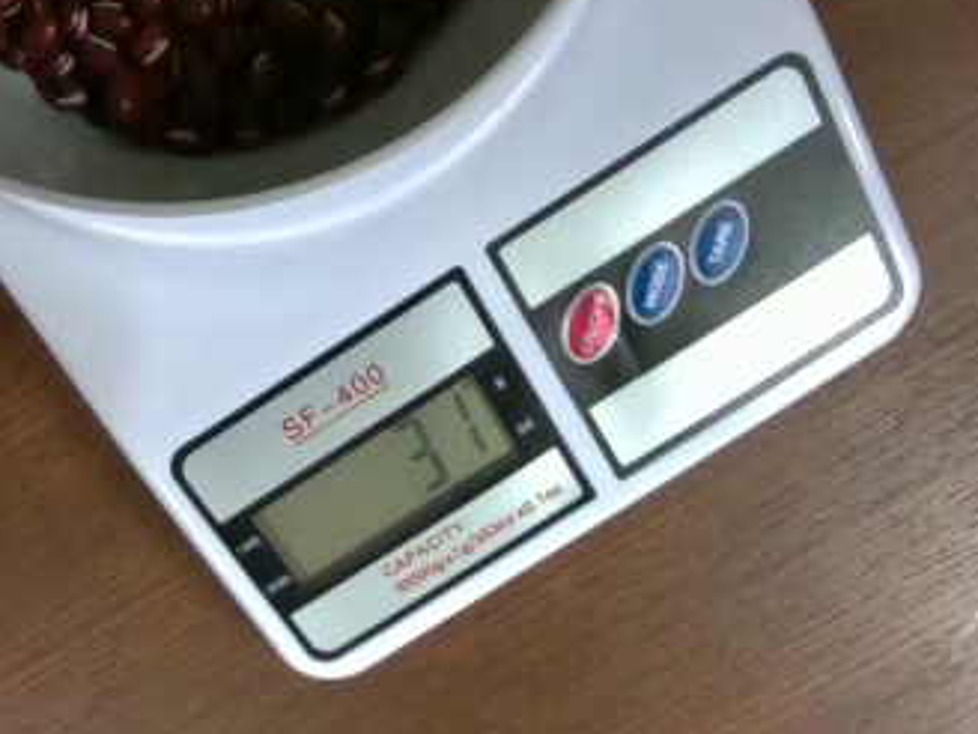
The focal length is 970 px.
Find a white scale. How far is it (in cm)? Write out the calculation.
Pixel: (401, 374)
Opposite edges: (113, 435), (806, 1)
Size in pixels = √((806 − 113)² + (435 − 1)²) = 818 px
Real size ≈ 15.3 cm
Depth = focal length × real size ÷ size in pixels = 970 × 15.3 ÷ 818 = 18.1 cm
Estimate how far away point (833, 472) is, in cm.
21.8
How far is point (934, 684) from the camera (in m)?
0.229
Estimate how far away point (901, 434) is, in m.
0.216
